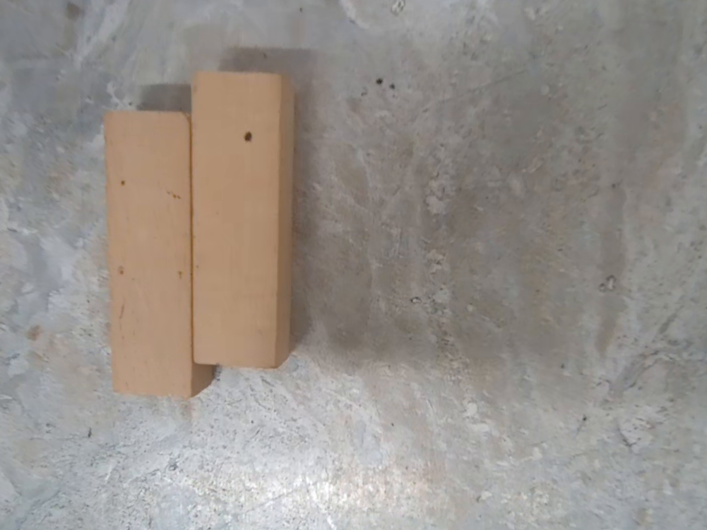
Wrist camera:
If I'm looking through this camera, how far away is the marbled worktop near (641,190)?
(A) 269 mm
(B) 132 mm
B
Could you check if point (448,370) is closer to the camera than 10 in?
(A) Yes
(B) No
A
